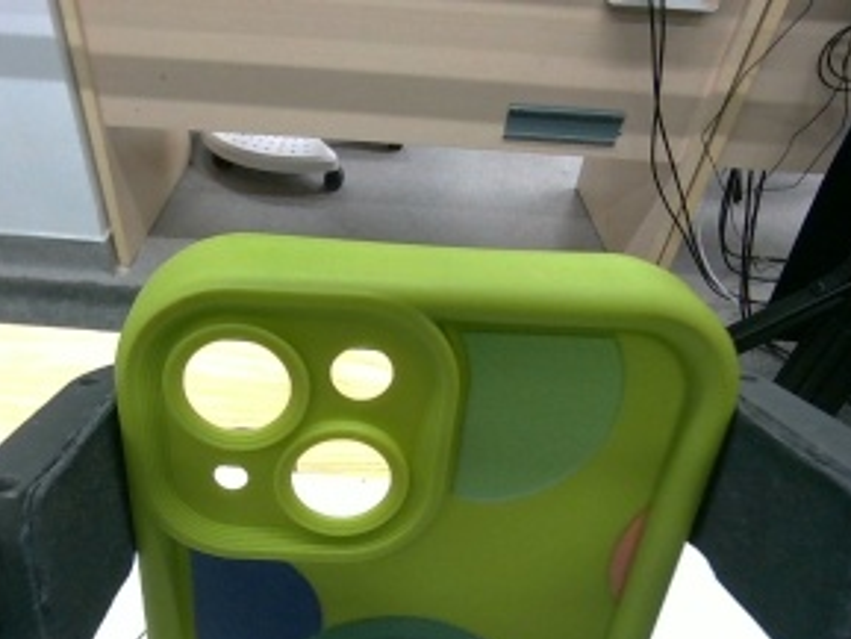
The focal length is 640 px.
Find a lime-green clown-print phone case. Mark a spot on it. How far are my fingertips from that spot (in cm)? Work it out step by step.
Where the fingertips would meet: at (402, 389), depth ~ 11.2 cm
Lime-green clown-print phone case: at (425, 419), depth ~ 7.7 cm
Ahead = object depth - fingertip depth = 7.7 - 11.2 = -3.5 cm
Right of the fingertips ~ 0.0 cm
Down from the fingertips ~ 0.2 cm
Total distance = sqrt(ahead**2 + right**2 + down**2) = sqrt((-3.5)**2 + 0.0**2 + 0.2**2) = 3.5 cm
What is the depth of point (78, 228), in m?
1.389
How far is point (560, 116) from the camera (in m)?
1.179
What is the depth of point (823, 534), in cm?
6.6
